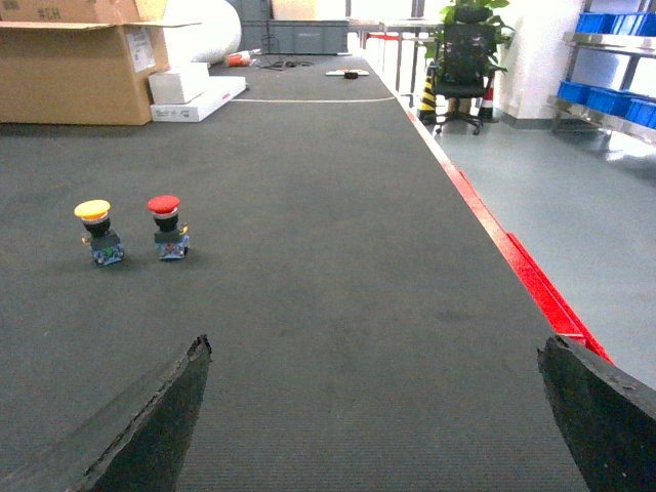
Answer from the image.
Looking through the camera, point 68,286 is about 19.2 inches away.
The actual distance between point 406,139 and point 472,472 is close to 34.2 inches.
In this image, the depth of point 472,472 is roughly 11.9 inches.
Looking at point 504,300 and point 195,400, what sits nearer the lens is point 195,400.
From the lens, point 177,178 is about 31.6 inches away.
